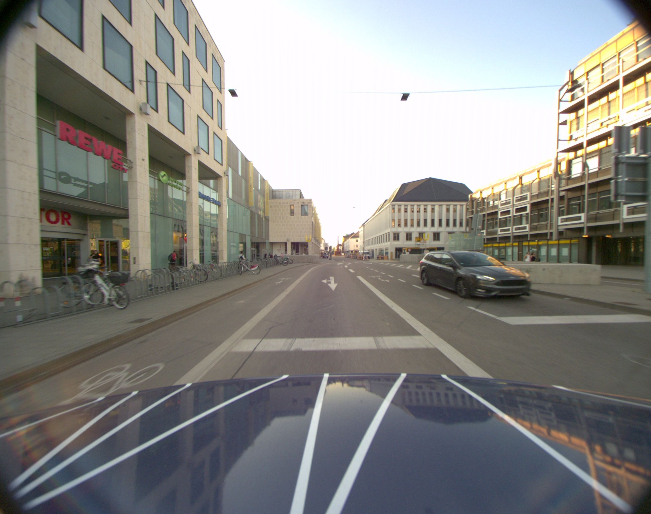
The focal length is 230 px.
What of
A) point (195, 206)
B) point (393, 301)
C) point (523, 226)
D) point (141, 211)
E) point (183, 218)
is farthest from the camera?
point (523, 226)

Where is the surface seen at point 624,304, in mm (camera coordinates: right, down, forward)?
(7734, 1167, 5935)

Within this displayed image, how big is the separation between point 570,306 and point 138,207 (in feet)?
61.0

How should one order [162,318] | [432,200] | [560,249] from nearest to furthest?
1. [162,318]
2. [560,249]
3. [432,200]

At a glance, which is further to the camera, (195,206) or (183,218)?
(183,218)

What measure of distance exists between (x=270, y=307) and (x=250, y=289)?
4191mm

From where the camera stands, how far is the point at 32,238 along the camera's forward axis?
8.13m

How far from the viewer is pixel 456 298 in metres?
7.56

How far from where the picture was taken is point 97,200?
13.6m

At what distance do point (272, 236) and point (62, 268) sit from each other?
122 ft

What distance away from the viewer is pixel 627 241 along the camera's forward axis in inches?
968

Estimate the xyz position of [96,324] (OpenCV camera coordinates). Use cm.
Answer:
(-545, 154, 542)

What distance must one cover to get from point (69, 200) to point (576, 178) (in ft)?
135

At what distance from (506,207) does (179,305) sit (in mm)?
41569

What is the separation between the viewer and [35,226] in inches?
324

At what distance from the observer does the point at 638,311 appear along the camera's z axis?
208 inches

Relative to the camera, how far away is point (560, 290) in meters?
8.16

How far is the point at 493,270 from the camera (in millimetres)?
6955

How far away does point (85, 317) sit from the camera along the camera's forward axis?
6110 mm

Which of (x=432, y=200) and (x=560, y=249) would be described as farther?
(x=432, y=200)

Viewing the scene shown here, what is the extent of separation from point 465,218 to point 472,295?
5434cm

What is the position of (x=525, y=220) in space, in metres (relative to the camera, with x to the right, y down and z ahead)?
(27.80, -5.46, 31.99)

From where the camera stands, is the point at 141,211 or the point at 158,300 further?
the point at 141,211
